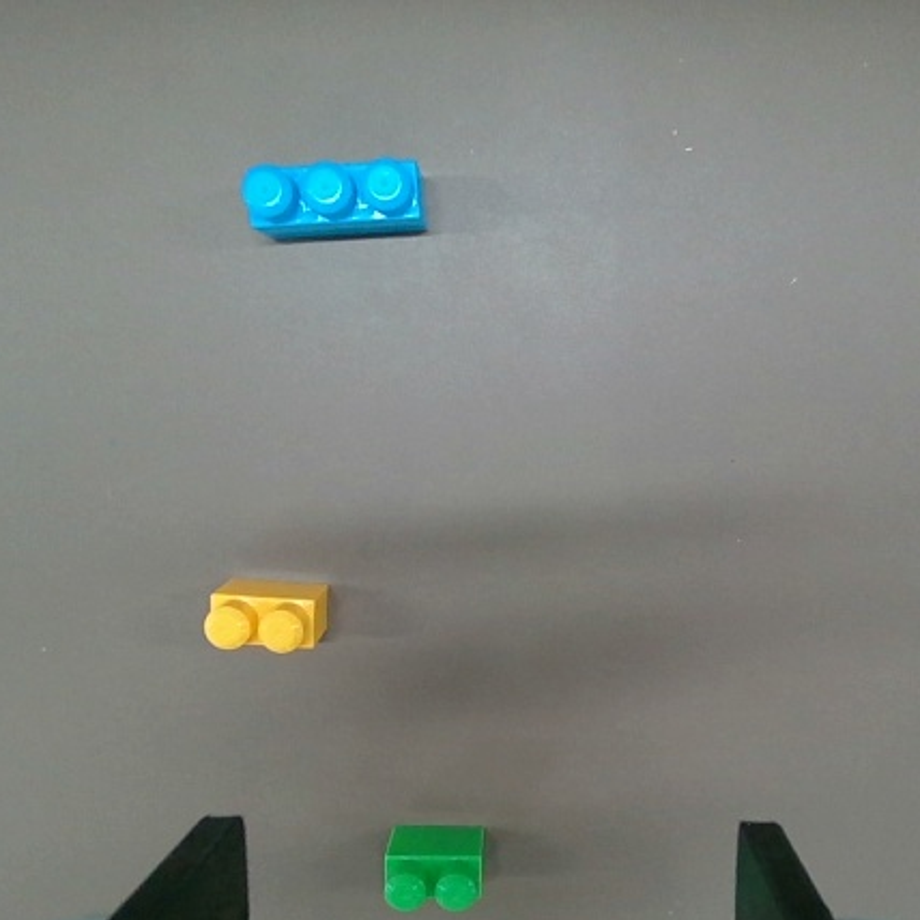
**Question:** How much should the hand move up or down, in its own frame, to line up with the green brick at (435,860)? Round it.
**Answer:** down 19 cm

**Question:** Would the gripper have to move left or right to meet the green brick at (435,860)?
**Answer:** left

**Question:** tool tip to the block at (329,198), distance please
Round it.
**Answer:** 39 cm

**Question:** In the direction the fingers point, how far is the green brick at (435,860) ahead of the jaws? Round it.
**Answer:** 36 cm

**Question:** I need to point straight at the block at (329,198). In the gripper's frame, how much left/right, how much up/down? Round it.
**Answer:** left 11 cm / up 21 cm

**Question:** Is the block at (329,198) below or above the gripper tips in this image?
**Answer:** above

